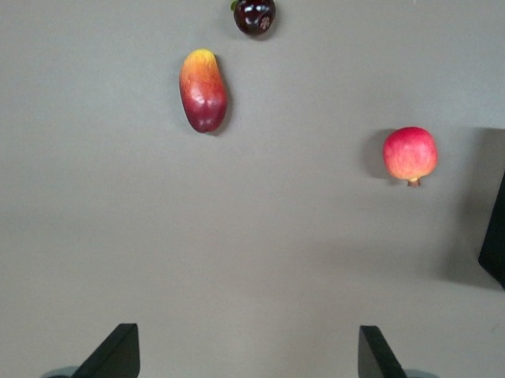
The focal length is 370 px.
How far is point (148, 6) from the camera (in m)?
0.578
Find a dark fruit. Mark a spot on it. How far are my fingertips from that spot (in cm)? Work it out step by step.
Where the fingertips would meet: at (248, 345), depth ≈ 16.4 cm
Dark fruit: at (252, 8), depth ≈ 52.0 cm
Forward = object depth - fingertip depth = 52.0 - 16.4 = 35.6 cm
Right of the fingertips ≈ -1.6 cm
Down from the fingertips ≈ -33.7 cm
Total distance = sqrt(forward^2 + right^2 + down^2) = sqrt(35.6^2 + (-1.6)^2 + (-33.7)^2) = 49.0 cm
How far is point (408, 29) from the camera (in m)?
0.556
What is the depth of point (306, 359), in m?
0.661
